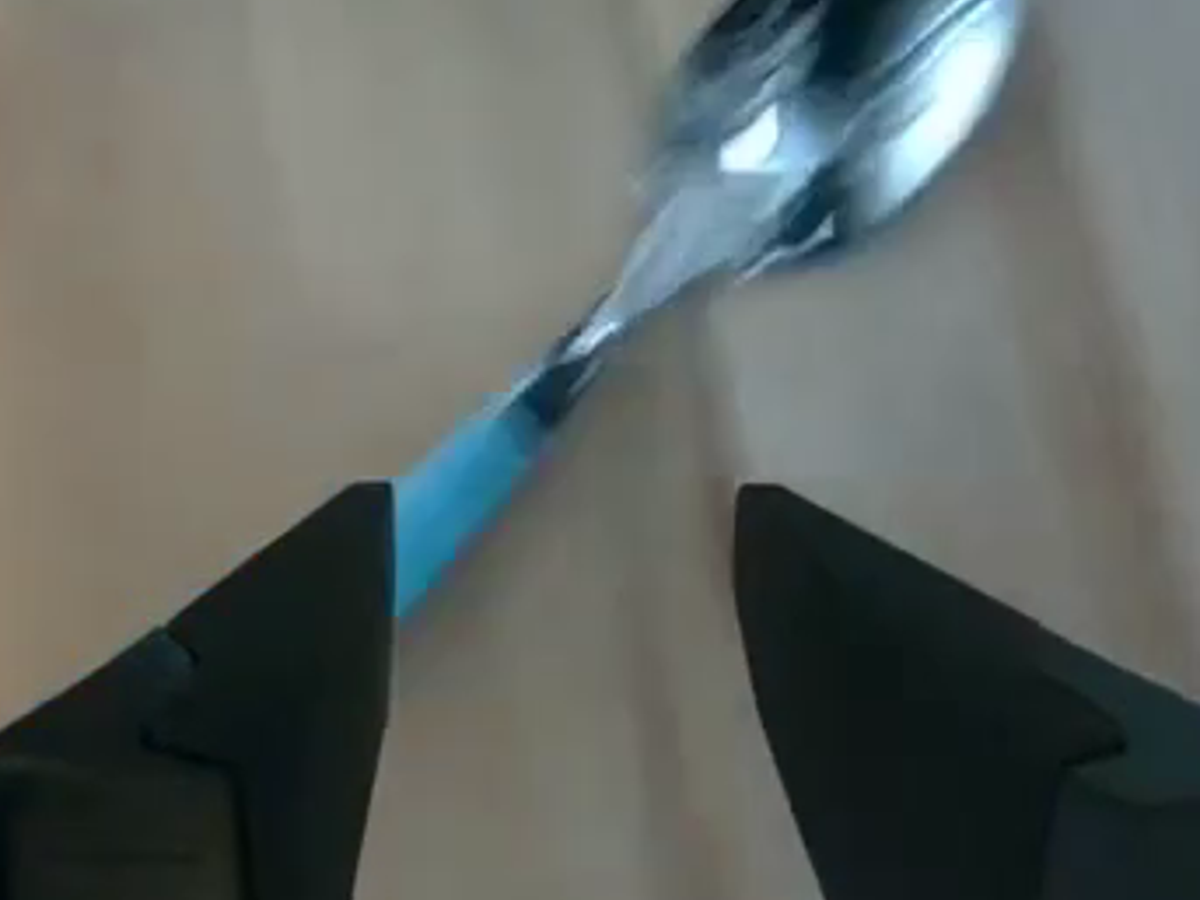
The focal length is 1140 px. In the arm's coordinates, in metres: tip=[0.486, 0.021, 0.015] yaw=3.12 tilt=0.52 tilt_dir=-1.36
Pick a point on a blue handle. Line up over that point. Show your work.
Blue handle: pixel (460, 485)
Going straight down, the gripper lands at: (574, 528)
Gap right in the picture ≈ -0.012 m
Gap up in the picture ≈ 0.005 m
Picture right, in the arm's axes = (cos(yaw), sin(yaw)) = (cos(3.12), sin(3.12)) = (-1.000, 0.022)
Picture up, in the arm's axes = (-sin(yaw), cos(yaw)) = (-0.022, -1.000)
Move = gap right × picture right + gap up × picture up = -0.012 × (-1.000, 0.022) + 0.005 × (-0.022, -1.000) = (0.012, -0.005) m
Goal = tip + move = (0.486, 0.021) + (0.012, -0.005) = (0.498, 0.016) m
Distance to move = √(0.012² + (-0.005)²) = 0.013 m
Already lined up (within 0.02 m)? 0.013 < 0.02, so yes
